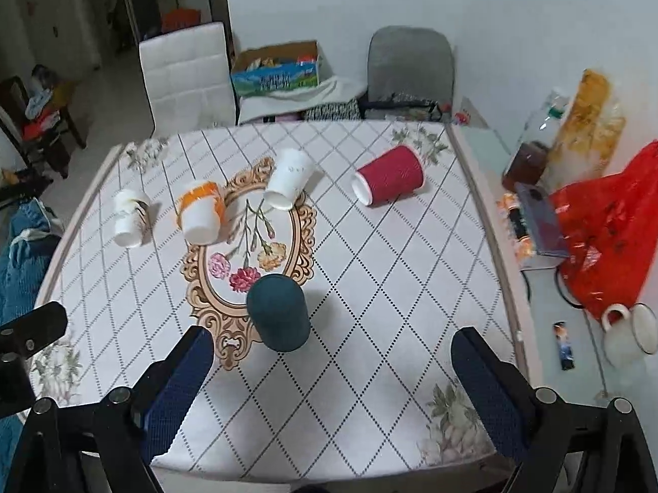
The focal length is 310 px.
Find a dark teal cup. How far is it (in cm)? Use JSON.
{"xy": [284, 306], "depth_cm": 33.6}
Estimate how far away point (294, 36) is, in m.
1.013
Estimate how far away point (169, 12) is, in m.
2.471
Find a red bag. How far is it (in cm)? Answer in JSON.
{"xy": [595, 206], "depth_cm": 39.1}
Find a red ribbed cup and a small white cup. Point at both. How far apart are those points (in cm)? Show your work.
Red ribbed cup: at (393, 174), depth ≈ 53.4 cm
Small white cup: at (295, 167), depth ≈ 56.2 cm
Offset in the image plane ≈ 17.7 cm
Depth offset = 56.2 - 53.4 = 2.8 cm
Distance = sqrt(offset in the image plane^2 + depth offset^2) = sqrt(17.7^2 + 2.8^2) = 17.9 cm
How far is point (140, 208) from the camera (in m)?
0.552
